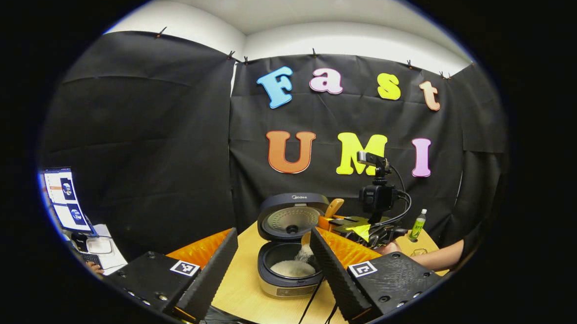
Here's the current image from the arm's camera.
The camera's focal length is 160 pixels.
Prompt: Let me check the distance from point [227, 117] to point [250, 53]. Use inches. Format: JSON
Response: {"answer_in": 29.4}

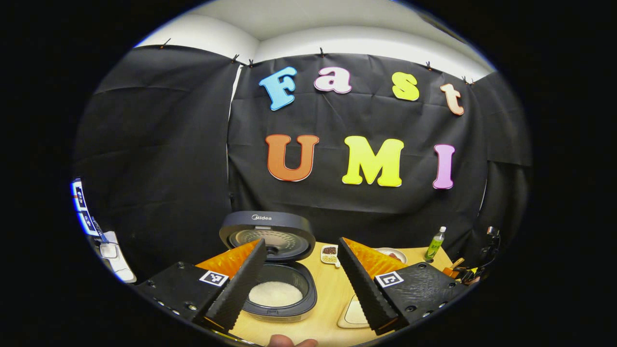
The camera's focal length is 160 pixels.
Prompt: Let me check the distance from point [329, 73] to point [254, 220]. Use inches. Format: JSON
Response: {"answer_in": 36.8}

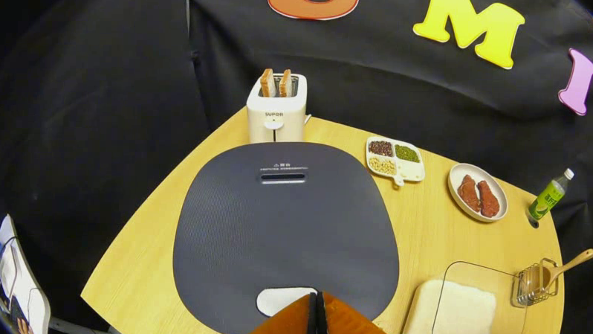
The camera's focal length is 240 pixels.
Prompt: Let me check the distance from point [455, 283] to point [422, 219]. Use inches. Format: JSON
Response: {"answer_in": 6.5}

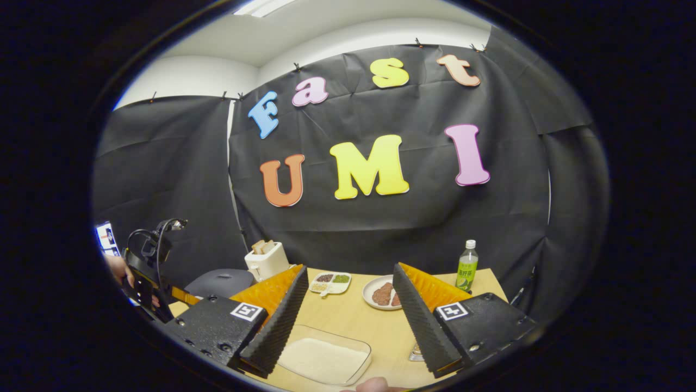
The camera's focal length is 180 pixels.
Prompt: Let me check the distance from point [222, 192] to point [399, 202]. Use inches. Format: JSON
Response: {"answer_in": 40.7}

